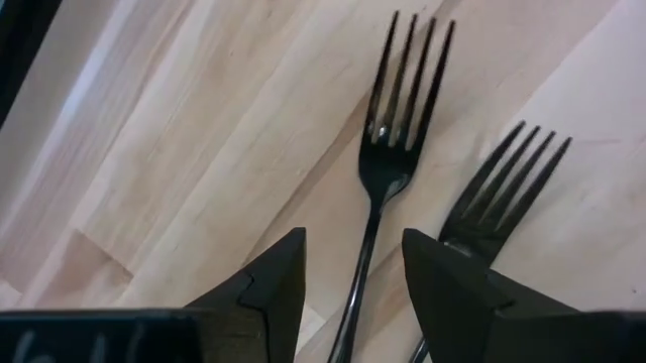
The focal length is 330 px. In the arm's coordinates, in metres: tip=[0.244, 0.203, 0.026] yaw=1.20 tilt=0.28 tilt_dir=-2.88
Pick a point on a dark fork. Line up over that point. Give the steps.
Dark fork: pixel (478, 226)
Where the gripper would land: (362, 219)
Error right in the image: about 0.048 m
Error up in the image: about -0.001 m
Image right, in the arm's axes = (cos(yaw), sin(yaw)) = (cos(1.20), sin(1.20)) = (0.362, 0.932)
Image up, in the arm's axes = (-sin(yaw), cos(yaw)) = (-0.932, 0.362)
Move = error right * image right + error up * image up = 0.048 * (0.362, 0.932) + (-0.001) * (-0.932, 0.362) = (0.018, 0.044) m
Goal = tip + move = (0.244, 0.203) + (0.018, 0.044) = (0.262, 0.247) m
Distance to move = sqrt(0.018^2 + 0.044^2) = 0.048 m
Already lined up (within 0.02 m)? 0.048 >= 0.02, so no
